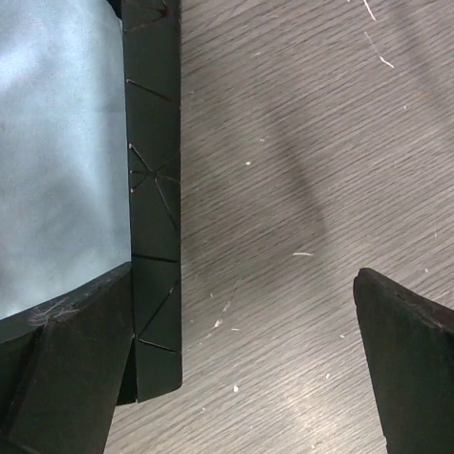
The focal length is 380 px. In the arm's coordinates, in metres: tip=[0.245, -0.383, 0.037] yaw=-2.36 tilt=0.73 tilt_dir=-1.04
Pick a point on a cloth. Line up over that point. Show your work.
Cloth: pixel (37, 167)
Spot straight below the gripper: (236, 258)
Gap right in the image: about -0.077 m
Gap up in the image: about 0.041 m
Image right, in the arm's axes = (cos(yaw), sin(yaw)) = (cos(-2.36), sin(-2.36)) = (-0.710, -0.704)
Image up, in the arm's axes = (-sin(yaw), cos(yaw)) = (0.704, -0.710)
Move = gap right * image right + gap up * image up = -0.077 * (-0.710, -0.704) + 0.041 * (0.704, -0.710) = (0.084, 0.025) m
New position = tip + move = (0.245, -0.383) + (0.084, 0.025) = (0.329, -0.358) m
Distance to move = sqrt(0.084^2 + 0.025^2) = 0.088 m
Lined up to begin with (within 0.02 m)? 0.088 >= 0.02, so no
